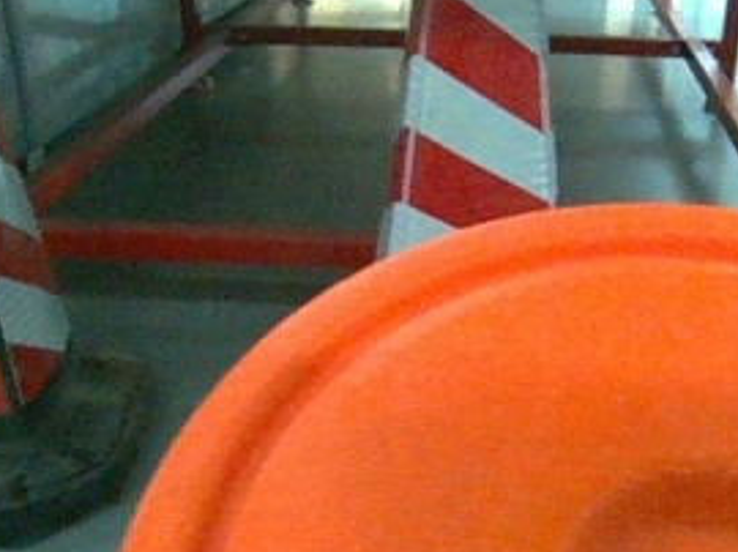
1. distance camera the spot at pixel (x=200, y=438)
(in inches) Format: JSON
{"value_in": 3.0}
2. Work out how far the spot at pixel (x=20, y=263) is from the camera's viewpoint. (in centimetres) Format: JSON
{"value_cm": 115.1}
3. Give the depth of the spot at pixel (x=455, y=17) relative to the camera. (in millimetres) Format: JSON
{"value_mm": 1015}
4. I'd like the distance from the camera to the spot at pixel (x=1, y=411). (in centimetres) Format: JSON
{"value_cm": 110.7}
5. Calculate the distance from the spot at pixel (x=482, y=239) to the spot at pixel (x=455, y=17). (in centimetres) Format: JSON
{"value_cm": 96.7}
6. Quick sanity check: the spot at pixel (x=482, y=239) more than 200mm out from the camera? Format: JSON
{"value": false}
